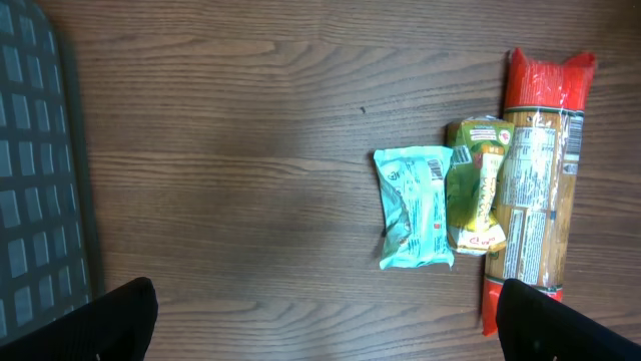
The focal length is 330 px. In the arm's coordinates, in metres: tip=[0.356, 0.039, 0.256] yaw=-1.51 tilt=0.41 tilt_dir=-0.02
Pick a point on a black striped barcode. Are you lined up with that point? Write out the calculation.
Black striped barcode: at (573, 150)
Going straight down, the gripper lands at: (312, 200)
Offset right in the image ≈ 0.264 m
Offset up in the image ≈ 0.055 m
Image right, in the arm's axes = (cos(yaw), sin(yaw)) = (cos(-1.51), sin(-1.51)) = (0.061, -0.998)
Image up, in the arm's axes = (-sin(yaw), cos(yaw)) = (0.998, 0.061)
Move = offset right × image right + offset up × image up = 0.264 × (0.061, -0.998) + 0.055 × (0.998, 0.061) = (0.071, -0.260) m
Target = tip + move = (0.356, 0.039) + (0.071, -0.260) = (0.427, -0.221) m
Distance to move = √(0.071² + (-0.260)²) = 0.270 m
Lined up (within 0.02 m)? 0.270 ≥ 0.02, so no
